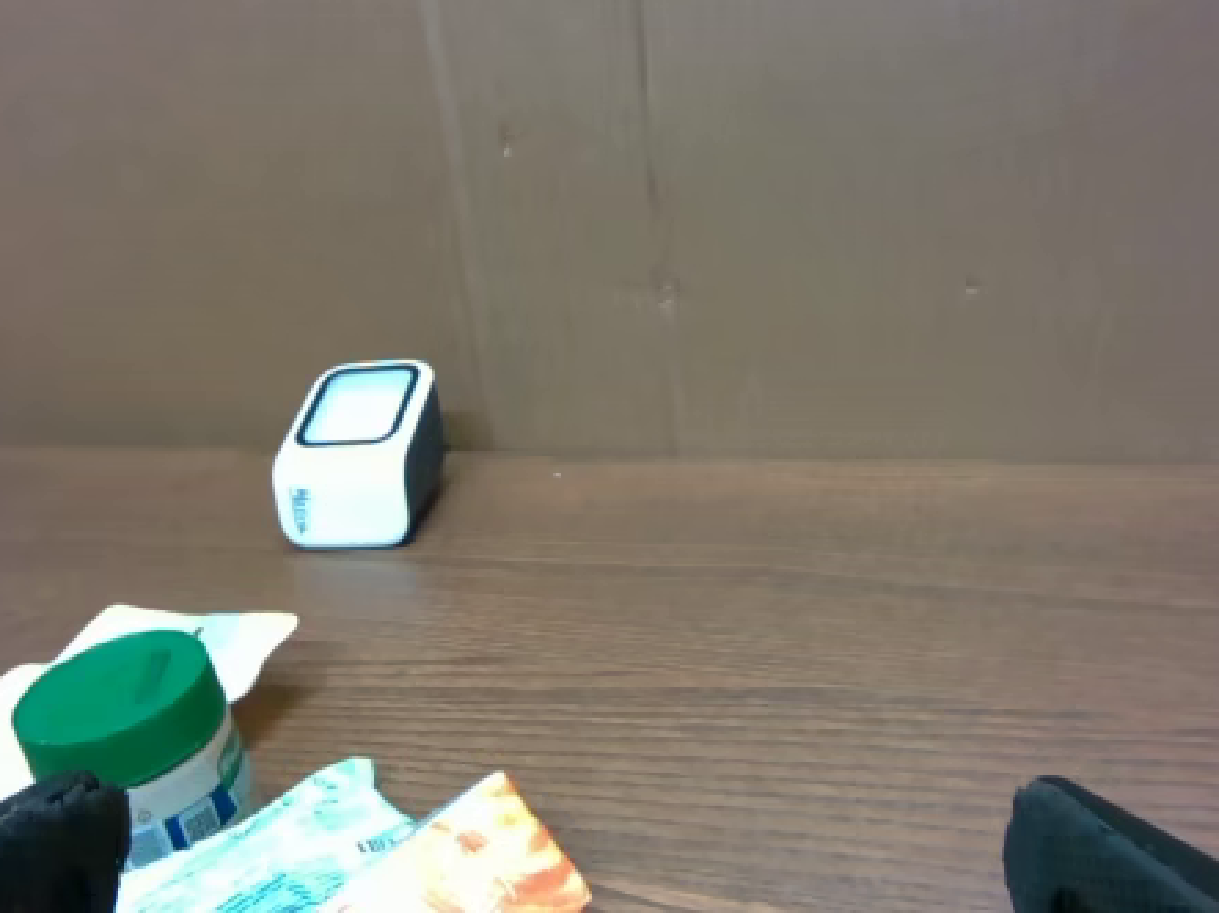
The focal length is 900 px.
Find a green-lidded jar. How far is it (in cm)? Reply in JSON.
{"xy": [125, 713], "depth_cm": 29.9}
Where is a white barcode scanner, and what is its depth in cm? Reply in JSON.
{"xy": [361, 452], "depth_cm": 56.1}
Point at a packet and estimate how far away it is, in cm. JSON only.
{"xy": [471, 895], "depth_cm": 27.4}
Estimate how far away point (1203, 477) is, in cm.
52.9
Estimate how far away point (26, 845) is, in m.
0.076
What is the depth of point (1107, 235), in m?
0.503
